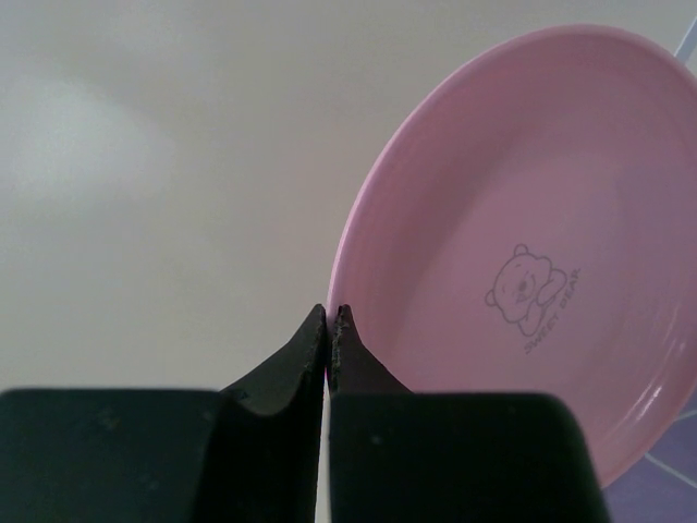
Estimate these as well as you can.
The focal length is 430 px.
From where the picture was taken, the surface at column 340, row 162 is about 34.2 cm away.
The camera sees the surface at column 492, row 371 at a depth of 18.9 cm.
Judging by eye, the surface at column 389, row 76 is 33.6 cm from the camera.
The depth of the surface at column 585, row 41 is 14.6 cm.
The camera is separated from the surface at column 469, row 75 by 13.8 cm.
